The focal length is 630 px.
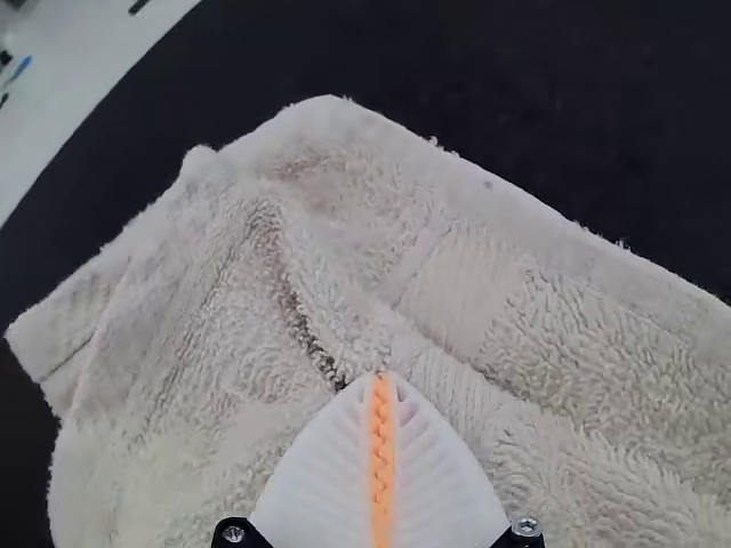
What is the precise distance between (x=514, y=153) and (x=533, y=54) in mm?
42

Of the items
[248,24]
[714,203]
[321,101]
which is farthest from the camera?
[248,24]

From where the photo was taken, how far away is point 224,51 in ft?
0.969

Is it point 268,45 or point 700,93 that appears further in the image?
point 268,45

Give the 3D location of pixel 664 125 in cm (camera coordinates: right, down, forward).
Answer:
(7.4, -4.2, 14.0)

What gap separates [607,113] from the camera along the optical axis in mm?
151

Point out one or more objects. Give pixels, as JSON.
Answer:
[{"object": "towel", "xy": [173, 377]}]

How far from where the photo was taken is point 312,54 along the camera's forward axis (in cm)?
24.6

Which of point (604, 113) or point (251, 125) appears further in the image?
point (251, 125)

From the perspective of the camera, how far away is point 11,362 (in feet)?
0.839

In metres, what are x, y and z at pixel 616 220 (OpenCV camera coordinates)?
(0.055, -0.015, 0.134)

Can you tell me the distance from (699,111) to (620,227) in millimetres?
43

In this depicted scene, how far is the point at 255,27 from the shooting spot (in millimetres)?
293

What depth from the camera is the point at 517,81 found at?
6.87 inches

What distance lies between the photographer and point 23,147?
18.72 inches

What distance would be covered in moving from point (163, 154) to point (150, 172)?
0.011 m

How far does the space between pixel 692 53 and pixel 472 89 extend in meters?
0.072

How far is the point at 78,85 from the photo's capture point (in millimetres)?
477
